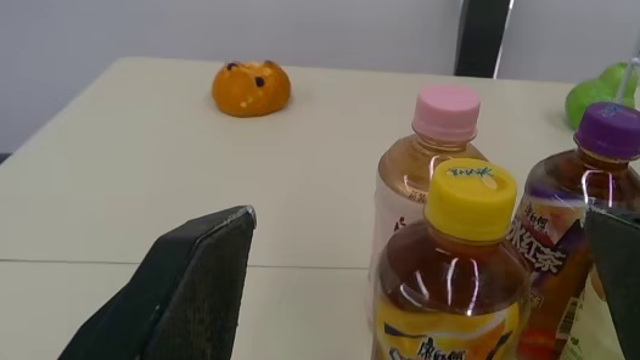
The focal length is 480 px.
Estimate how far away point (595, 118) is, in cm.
22.0
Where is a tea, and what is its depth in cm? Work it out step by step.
Location: (455, 352)
Endpoints: (373, 306), (523, 326)
Apparent size = sqrt((523 - 373)^2 + (326 - 306)^2) = 151 px
Physical size ≈ 5.4 cm
Distance = focal length * physical size / apparent size = 480 * 5.4 / 151 = 17.2 cm
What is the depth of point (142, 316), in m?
0.061
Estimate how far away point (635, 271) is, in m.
0.082
